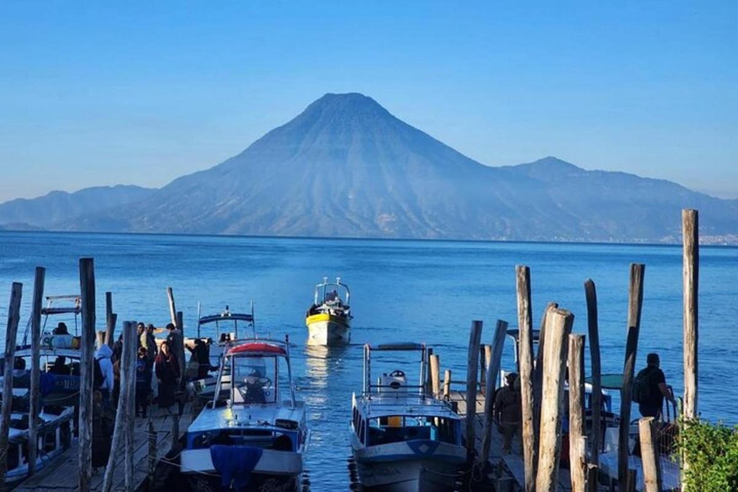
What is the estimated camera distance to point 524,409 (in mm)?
17406

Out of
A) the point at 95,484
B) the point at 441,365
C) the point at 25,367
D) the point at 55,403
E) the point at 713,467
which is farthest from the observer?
the point at 441,365

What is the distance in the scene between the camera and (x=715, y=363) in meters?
46.8

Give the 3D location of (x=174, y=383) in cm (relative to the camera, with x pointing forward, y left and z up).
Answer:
(2581, 446, -316)

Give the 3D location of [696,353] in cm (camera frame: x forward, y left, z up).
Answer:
(1609, -469, -155)

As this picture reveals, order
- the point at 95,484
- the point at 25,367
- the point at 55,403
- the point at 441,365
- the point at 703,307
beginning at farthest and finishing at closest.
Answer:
the point at 703,307
the point at 441,365
the point at 25,367
the point at 55,403
the point at 95,484

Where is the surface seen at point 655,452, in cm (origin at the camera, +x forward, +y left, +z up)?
(1440, -367, -265)

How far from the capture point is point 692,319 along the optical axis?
1603 cm

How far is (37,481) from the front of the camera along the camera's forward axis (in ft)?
59.8

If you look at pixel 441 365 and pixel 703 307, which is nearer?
pixel 441 365

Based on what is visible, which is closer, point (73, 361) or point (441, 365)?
point (73, 361)

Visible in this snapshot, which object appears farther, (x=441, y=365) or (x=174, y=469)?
(x=441, y=365)

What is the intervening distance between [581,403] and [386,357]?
2957 cm

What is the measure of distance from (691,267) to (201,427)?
8.62 metres

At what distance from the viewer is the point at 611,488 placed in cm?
1780

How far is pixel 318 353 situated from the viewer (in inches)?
1918

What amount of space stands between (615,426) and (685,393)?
5.81 meters

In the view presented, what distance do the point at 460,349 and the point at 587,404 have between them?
96.4 ft

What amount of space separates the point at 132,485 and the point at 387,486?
15.6 feet

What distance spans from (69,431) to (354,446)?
5456 millimetres

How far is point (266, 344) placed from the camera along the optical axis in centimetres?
2242

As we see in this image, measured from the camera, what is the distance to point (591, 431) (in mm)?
20672

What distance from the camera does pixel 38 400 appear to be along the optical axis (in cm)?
1894
